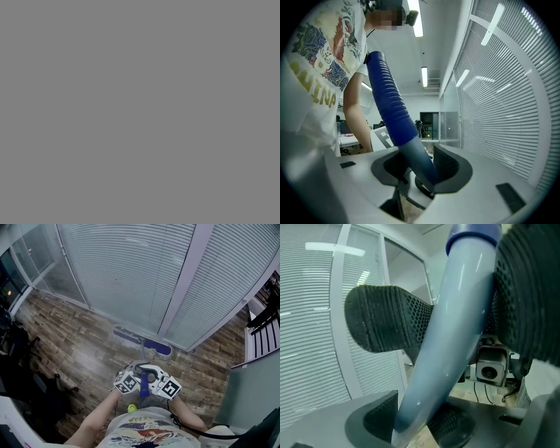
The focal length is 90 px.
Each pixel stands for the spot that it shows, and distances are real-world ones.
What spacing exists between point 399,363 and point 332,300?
2.632 ft

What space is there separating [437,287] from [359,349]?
63.11 inches

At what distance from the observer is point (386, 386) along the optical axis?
71.4cm

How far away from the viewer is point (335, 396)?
37.3 cm

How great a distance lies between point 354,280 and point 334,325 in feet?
1.399

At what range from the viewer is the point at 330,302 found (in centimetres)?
44.4

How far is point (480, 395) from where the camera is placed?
1.212 meters

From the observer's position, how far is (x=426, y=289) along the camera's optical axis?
1.730 metres

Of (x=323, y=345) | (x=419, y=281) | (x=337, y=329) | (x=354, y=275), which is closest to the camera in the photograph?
(x=323, y=345)

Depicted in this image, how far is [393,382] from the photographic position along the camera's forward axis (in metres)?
0.781

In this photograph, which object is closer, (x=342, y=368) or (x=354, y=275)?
(x=342, y=368)

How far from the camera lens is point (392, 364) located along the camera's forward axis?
808 millimetres

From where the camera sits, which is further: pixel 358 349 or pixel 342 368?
pixel 358 349

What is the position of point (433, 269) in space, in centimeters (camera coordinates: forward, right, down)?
(154.6, 27.9, -126.3)

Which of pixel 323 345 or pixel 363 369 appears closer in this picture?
pixel 323 345

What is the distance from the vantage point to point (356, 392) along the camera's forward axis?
0.502 meters

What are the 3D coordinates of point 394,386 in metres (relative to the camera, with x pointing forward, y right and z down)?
(0.782, -0.244, 0.499)

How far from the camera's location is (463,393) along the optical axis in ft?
4.376

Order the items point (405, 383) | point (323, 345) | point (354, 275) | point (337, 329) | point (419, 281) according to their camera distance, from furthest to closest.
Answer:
point (419, 281) → point (405, 383) → point (354, 275) → point (337, 329) → point (323, 345)

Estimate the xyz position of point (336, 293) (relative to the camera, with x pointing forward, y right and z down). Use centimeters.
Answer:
(47.5, -59.9, -33.9)

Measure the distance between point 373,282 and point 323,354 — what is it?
75.0 centimetres

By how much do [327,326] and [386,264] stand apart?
0.909 m
